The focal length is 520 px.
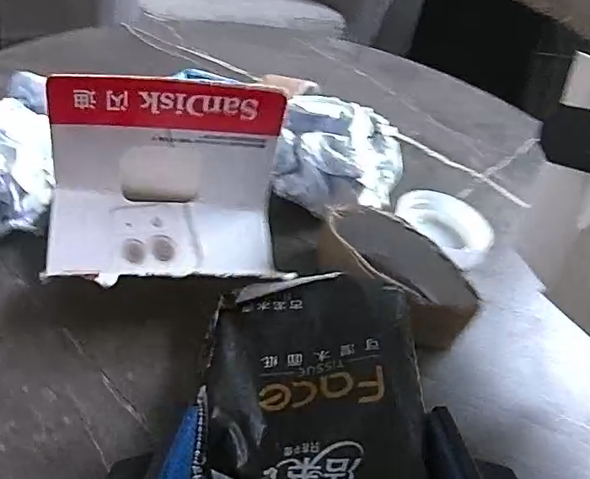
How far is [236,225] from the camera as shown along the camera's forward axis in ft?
0.579

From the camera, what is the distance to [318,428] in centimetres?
10.8

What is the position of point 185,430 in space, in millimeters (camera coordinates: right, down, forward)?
(-23, 40, 103)

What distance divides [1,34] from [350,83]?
1559 millimetres

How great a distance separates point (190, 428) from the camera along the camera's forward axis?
0.106 meters

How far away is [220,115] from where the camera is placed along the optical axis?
0.156m

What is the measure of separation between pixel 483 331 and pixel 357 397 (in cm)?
8.3

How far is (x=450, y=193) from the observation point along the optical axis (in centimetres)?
24.8

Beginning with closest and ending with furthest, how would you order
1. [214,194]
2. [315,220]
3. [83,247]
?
1. [83,247]
2. [214,194]
3. [315,220]

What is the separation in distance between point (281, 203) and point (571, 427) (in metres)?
0.140

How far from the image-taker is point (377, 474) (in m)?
0.098

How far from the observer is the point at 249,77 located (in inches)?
12.30

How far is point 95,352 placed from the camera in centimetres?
13.9

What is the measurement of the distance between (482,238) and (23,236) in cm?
18.1

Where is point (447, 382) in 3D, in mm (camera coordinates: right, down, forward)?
(48, 45, 155)

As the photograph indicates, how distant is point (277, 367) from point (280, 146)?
9.3 centimetres

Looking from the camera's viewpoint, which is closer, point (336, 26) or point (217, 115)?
point (217, 115)

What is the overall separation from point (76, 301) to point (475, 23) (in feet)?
5.271

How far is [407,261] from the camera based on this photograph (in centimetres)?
16.9

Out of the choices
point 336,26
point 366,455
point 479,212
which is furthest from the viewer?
point 336,26

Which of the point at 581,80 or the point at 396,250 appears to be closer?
the point at 581,80

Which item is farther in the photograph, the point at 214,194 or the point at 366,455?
the point at 214,194

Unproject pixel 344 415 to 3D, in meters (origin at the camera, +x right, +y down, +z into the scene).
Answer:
(0.011, 0.039, 0.110)
